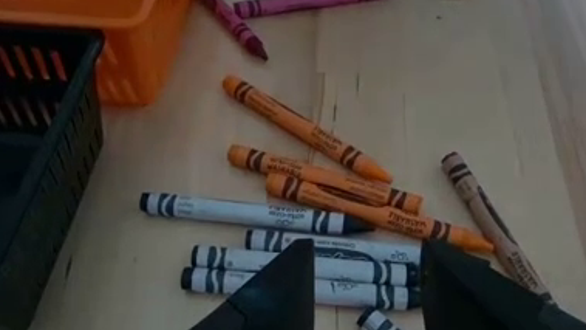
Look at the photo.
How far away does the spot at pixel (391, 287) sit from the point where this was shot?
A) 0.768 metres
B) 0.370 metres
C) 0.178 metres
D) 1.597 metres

C) 0.178 metres

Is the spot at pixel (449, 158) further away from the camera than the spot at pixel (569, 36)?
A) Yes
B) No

B) No

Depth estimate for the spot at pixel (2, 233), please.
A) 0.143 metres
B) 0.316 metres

A) 0.143 metres

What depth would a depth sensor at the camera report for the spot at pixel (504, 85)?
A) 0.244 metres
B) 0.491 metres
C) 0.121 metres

A) 0.244 metres

